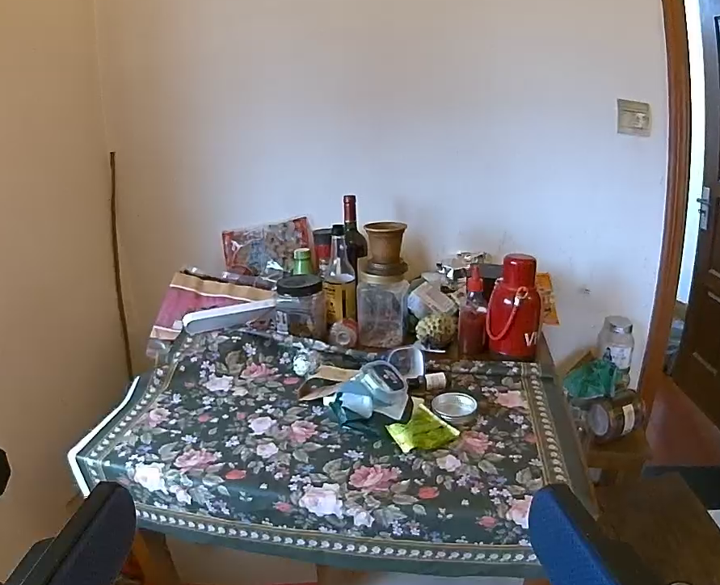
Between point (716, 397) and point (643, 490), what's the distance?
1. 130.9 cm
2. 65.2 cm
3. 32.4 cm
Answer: 1
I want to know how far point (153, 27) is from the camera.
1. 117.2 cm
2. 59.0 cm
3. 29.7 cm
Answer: 1
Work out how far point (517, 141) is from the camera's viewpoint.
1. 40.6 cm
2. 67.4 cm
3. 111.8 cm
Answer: 3
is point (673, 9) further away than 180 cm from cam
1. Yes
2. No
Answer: 2
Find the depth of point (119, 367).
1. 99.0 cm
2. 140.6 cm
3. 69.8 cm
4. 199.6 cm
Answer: 2
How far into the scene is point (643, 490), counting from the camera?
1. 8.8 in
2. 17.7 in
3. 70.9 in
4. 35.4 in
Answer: 4
